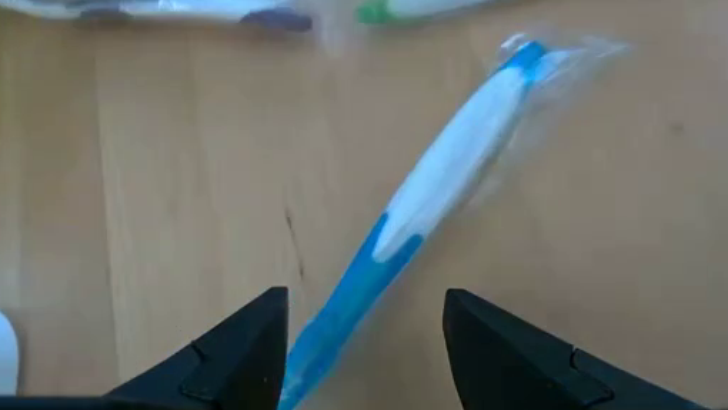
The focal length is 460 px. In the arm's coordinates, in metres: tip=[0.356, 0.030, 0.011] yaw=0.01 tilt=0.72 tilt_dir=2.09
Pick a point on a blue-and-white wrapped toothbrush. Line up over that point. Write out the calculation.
Blue-and-white wrapped toothbrush: pixel (434, 212)
Where the gripper would land: (376, 311)
Gap right in the image ≈ 0.016 m
Gap up in the image ≈ 0.024 m
Image right, in the arm's axes = (cos(yaw), sin(yaw)) = (cos(0.01), sin(0.01)) = (1.000, 0.010)
Image up, in the arm's axes = (-sin(yaw), cos(yaw)) = (-0.010, 1.000)
Move = gap right × image right + gap up × image up = 0.016 × (1.000, 0.010) + 0.024 × (-0.010, 1.000) = (0.016, 0.024) m
Target = tip + move = (0.356, 0.030) + (0.016, 0.024) = (0.372, 0.054) m
Length of the move = √(0.016² + 0.024²) = 0.029 m
Lined up before moving (within 0.02 m)? 0.029 ≥ 0.02, so no
